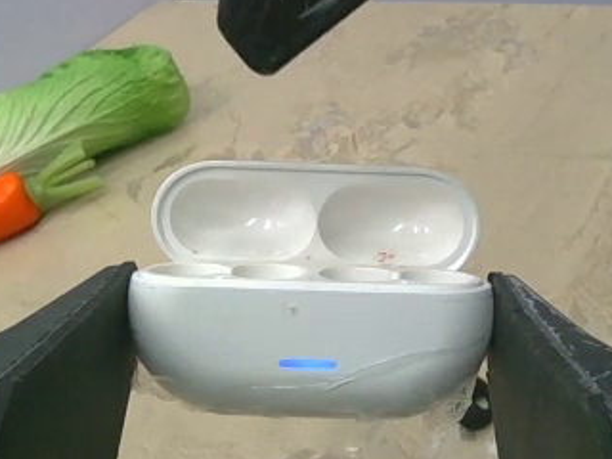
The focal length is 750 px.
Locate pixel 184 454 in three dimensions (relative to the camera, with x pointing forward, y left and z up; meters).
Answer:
(0.377, 0.059, -0.109)

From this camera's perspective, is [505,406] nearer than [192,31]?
Yes

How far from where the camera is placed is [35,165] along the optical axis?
57.2 cm

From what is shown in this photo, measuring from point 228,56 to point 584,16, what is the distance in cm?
33.2

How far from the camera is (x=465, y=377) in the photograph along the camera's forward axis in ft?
0.437

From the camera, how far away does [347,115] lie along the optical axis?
0.584 meters

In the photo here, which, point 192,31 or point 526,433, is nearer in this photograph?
point 526,433

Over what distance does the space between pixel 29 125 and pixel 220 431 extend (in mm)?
308

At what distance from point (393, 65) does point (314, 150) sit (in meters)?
0.127

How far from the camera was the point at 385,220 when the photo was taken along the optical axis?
0.504ft

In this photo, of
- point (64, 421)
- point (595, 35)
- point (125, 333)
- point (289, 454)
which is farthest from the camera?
point (595, 35)

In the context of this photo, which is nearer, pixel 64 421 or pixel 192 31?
pixel 64 421

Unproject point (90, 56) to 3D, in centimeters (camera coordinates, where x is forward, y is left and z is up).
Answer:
(60.1, 17.2, 13.9)

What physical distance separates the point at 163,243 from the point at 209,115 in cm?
49.7

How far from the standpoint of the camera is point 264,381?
0.431 feet

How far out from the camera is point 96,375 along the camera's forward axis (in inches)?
4.94

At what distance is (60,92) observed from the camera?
0.579m

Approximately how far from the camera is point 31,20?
763 mm

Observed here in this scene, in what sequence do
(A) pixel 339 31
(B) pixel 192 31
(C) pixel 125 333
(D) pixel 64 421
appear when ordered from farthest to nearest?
(B) pixel 192 31 > (A) pixel 339 31 > (C) pixel 125 333 > (D) pixel 64 421

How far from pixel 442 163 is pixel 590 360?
1.365ft

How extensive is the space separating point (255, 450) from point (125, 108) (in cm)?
32.1

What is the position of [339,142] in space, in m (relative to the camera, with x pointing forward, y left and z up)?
(0.557, -0.025, 0.066)

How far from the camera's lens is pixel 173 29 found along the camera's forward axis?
809mm
